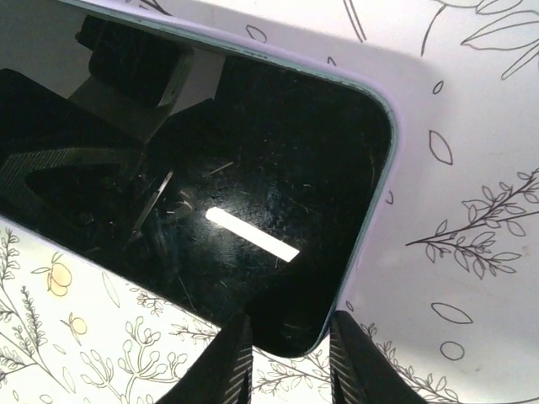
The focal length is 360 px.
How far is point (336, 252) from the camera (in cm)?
10.0
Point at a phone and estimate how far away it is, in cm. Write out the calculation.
Location: (198, 172)
Edges: (104, 266), (211, 30)
Size in pixels = sqrt((211 - 104)^2 + (266 - 30)^2) = 259 px
Real size: about 8.3 cm
Distance = focal length * real size / size in pixels = 360 * 8.3 / 259 = 11.5 cm
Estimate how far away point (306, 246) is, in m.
0.10
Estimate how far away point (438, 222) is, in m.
0.10
